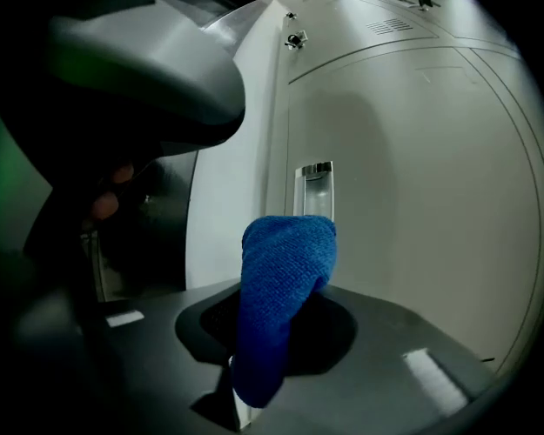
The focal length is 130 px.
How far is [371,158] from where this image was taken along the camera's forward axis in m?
0.093

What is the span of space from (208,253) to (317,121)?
0.203 meters

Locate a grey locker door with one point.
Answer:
(410, 210)

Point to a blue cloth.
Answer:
(285,290)

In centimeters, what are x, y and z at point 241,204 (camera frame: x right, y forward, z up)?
(-4.3, 18.3, 1.9)

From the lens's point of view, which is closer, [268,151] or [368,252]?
[368,252]

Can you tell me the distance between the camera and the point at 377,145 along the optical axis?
0.089 metres

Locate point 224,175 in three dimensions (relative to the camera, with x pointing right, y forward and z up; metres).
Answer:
(-0.061, 0.159, 0.054)

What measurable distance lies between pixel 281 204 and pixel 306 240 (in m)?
0.096

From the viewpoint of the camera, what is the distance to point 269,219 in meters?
0.087

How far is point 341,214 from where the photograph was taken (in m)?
0.110

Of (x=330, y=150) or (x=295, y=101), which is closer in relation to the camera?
(x=330, y=150)

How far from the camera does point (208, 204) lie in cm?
14.2

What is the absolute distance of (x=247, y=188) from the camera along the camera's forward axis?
0.633 ft

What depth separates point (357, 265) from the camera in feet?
0.316

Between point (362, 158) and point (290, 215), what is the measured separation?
0.308 ft

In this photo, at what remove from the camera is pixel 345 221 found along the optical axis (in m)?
0.108

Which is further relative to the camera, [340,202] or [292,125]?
[292,125]

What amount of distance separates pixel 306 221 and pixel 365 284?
7.8 cm
